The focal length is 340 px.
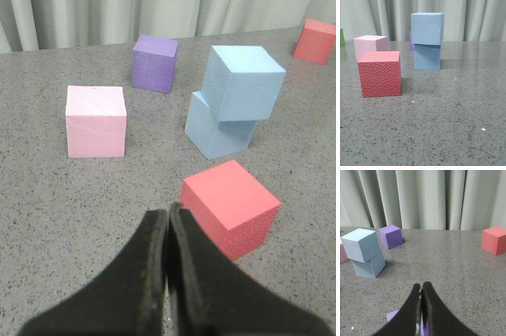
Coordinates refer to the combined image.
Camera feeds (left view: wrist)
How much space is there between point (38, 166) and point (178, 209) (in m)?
0.29

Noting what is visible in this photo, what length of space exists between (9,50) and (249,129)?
0.41 m

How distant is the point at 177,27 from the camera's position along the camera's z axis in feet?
2.22

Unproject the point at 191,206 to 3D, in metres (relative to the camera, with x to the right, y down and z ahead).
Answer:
(0.021, 0.034, 0.302)

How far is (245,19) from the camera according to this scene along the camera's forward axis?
754 mm

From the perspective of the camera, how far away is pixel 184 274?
3.16 inches

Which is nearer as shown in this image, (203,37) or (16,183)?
(16,183)

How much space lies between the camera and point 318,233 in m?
0.35

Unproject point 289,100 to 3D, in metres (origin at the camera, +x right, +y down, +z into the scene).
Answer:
(0.193, -0.108, 0.545)

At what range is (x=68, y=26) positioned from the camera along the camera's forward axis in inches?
22.95

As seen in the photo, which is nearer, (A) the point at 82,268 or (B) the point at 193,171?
(A) the point at 82,268

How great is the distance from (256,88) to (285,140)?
0.14 metres

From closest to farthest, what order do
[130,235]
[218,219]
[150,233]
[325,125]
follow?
[150,233], [218,219], [130,235], [325,125]

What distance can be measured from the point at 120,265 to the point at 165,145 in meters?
0.35

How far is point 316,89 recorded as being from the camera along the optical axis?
58.4 centimetres

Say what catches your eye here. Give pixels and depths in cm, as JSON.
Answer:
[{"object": "red cube", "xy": [231, 204], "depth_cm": 28.5}]

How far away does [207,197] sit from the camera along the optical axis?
28.8 cm

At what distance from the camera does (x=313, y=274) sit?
314mm
